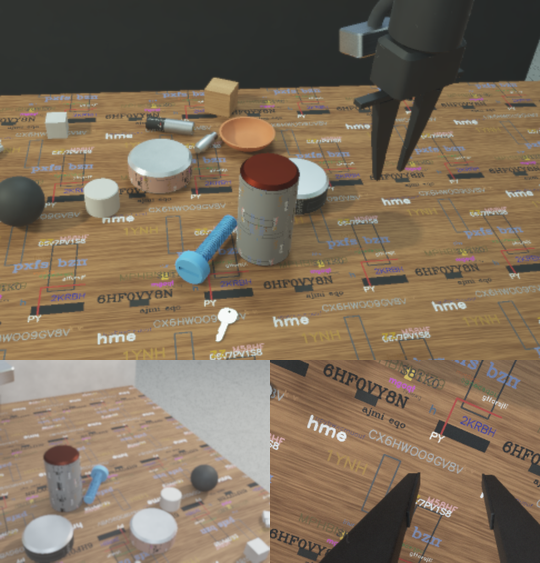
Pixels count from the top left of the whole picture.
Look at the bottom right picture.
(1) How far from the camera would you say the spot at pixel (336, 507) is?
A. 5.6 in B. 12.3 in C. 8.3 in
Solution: B. 12.3 in
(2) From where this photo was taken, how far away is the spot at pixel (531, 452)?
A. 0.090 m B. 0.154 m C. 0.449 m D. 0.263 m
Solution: D. 0.263 m
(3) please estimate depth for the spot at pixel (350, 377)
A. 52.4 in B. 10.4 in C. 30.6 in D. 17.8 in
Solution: B. 10.4 in
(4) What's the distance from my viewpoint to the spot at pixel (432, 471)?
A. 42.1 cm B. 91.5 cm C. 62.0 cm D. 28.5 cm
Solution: D. 28.5 cm
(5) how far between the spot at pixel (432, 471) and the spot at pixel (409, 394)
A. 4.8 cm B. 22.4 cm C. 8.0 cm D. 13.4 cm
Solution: C. 8.0 cm
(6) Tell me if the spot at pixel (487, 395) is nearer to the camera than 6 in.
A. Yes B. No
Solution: B. No
